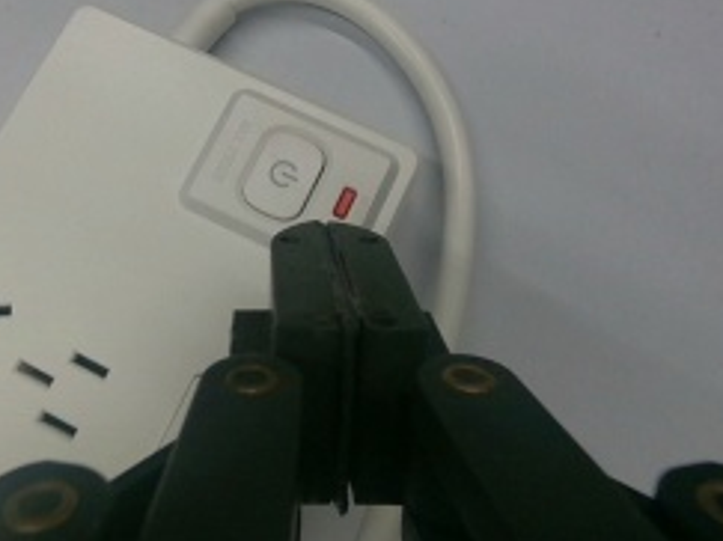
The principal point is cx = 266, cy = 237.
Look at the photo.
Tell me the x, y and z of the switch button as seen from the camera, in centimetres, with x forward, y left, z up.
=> (13.4, -0.4, 1.4)
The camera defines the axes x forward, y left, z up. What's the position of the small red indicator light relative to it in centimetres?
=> (13.3, -1.7, 0.9)
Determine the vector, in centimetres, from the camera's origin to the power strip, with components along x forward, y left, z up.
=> (13.0, 4.3, -2.0)
